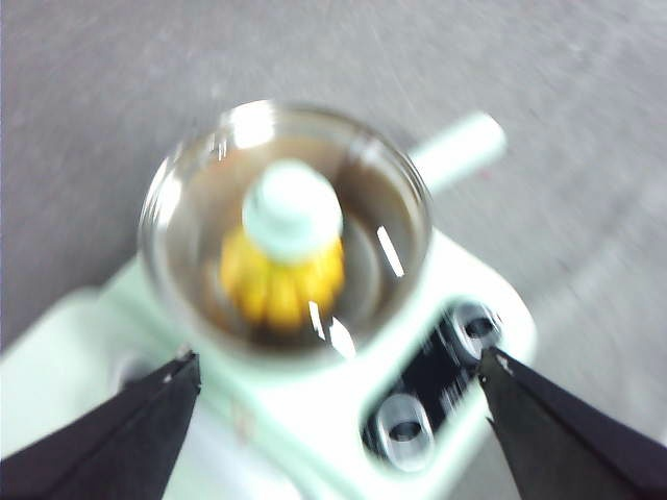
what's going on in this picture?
a blurry view from above of a shiny metal toy-like pan with a pale green handle, holding a yellow object and a pale rounded one, on a mint green stove-like unit over a grey surface, with dark gripper fingers at the bottom.
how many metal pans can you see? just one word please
one
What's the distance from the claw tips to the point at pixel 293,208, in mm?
Approx. 108 mm
